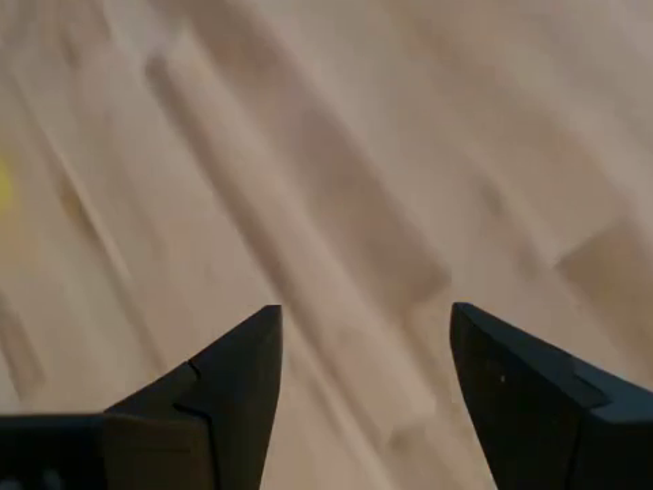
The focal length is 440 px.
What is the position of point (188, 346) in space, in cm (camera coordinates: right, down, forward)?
(-8.7, 6.4, 27.8)

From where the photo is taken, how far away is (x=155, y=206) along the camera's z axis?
0.291 meters

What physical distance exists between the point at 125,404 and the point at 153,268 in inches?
9.52

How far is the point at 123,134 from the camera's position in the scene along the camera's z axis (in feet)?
0.989

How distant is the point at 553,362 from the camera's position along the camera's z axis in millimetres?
73

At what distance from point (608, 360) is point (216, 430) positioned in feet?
0.690

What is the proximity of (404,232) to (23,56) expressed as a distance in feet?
1.045

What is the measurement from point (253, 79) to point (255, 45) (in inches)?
0.84

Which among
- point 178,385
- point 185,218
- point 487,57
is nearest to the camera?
point 178,385

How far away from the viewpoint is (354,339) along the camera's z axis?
0.246 metres

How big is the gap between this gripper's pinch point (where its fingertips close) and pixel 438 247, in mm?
136

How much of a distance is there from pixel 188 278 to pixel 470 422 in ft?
0.603

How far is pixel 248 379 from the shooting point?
7.7cm

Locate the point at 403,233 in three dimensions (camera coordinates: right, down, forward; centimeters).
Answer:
(4.2, -0.6, 24.1)

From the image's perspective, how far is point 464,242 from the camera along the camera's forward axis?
0.757 feet

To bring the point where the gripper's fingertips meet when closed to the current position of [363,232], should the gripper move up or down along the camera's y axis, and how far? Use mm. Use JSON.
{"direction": "up", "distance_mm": 26}

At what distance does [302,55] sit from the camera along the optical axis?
26.3 centimetres

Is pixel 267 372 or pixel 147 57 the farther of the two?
pixel 147 57

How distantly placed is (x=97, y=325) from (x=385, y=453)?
207 millimetres

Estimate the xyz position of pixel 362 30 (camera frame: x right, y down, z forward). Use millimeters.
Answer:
(21, -123, 252)

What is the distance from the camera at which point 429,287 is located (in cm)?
23.5

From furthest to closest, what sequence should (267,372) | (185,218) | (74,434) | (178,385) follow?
(185,218) > (267,372) > (178,385) > (74,434)

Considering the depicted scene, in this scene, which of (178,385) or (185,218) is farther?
(185,218)

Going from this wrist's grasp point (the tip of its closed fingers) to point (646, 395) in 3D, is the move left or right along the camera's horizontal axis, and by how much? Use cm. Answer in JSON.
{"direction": "right", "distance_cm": 3.5}

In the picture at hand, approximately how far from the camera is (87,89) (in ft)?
1.027

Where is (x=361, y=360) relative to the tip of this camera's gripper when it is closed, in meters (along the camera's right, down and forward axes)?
(0.008, 0.045, 0.135)

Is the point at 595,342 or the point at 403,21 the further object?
the point at 403,21
